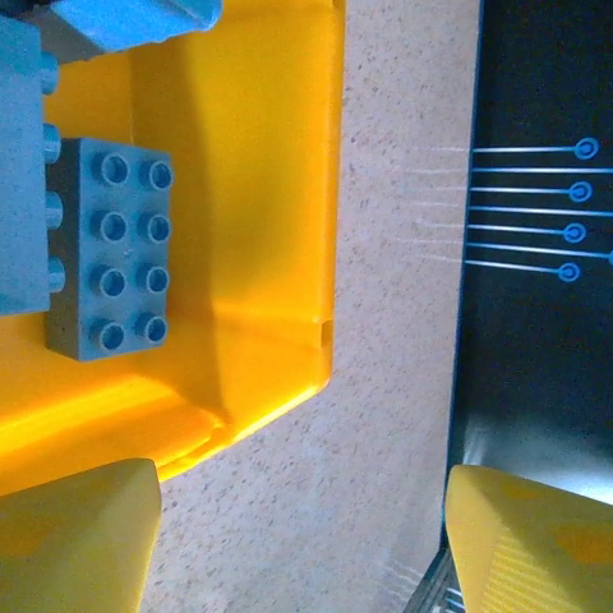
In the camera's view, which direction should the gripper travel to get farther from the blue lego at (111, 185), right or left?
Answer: right
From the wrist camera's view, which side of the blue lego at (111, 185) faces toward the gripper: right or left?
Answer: right
